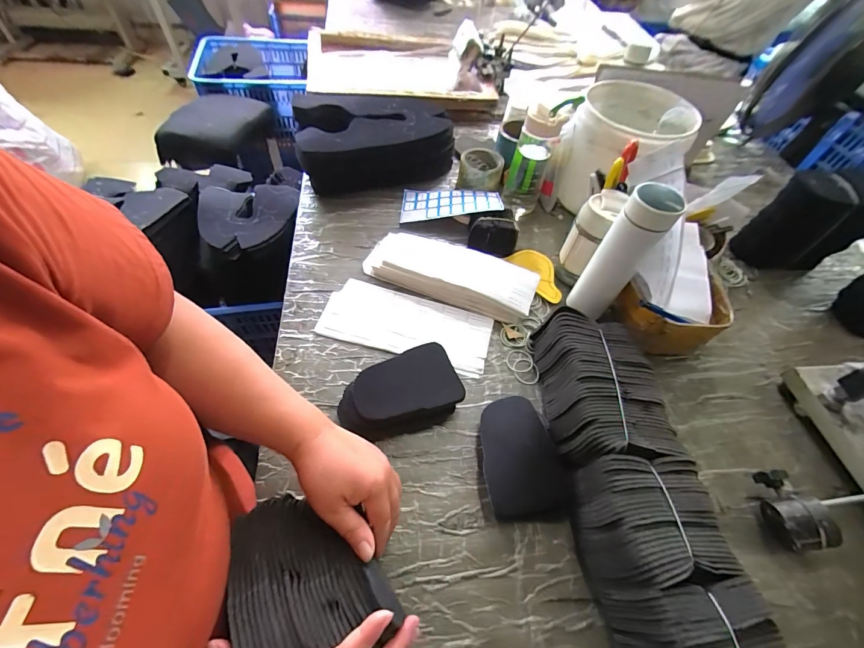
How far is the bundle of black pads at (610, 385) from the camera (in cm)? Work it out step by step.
Endpoints: (556, 309), (688, 461)
Physical size ≈ 27.1 cm
Apparent size = √((688 - 556)² + (461 - 309)²) = 201 px
Focal length ≈ 360 px
Depth = focal length × physical size / apparent size = 360 × 27.1 / 201 = 48.5 cm
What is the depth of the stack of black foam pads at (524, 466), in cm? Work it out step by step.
Endpoints: (505, 397), (538, 517)
Physical size ≈ 15.6 cm
Apparent size = √((538 - 505)² + (517 - 397)²) = 124 px
Depth = focal length × physical size / apparent size = 360 × 15.6 / 124 = 45.3 cm
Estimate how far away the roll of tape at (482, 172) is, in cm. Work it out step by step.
Endpoints: (458, 169), (503, 169)
Physical size ≈ 9.9 cm
Apparent size = 503 - 458 = 45 px
Depth = focal length × physical size / apparent size = 360 × 9.9 / 45 = 79.2 cm
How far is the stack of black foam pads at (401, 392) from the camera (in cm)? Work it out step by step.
Endpoints: (338, 422), (456, 371)
Physical size ≈ 17.2 cm
Apparent size = √((456 - 338)² + (422 - 371)²) = 129 px
Depth = focal length × physical size / apparent size = 360 × 17.2 / 129 = 48.0 cm
